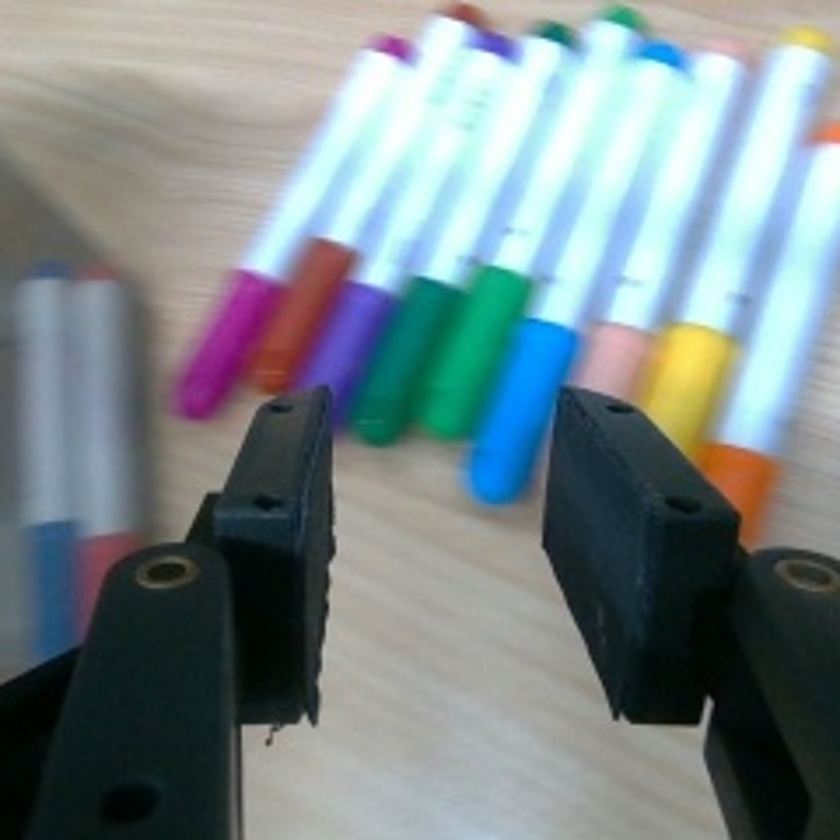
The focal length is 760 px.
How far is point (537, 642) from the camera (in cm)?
18.6
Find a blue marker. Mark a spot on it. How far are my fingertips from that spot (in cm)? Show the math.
Where the fingertips would meet: pixel (426, 463), depth: about 11.2 cm
Blue marker: pixel (652, 75), depth: about 20.3 cm
Ahead = object depth - fingertip depth = 20.3 - 11.2 = 9.1 cm
Right of the fingertips: about 6.8 cm
Down from the fingertips: about -9.9 cm
Straight-line distance = sqrt(ahead^2 + right^2 + down^2) = sqrt(9.1^2 + 6.8^2 + (-9.9)^2) = 15.1 cm
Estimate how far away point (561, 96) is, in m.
0.21
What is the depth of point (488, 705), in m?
0.18
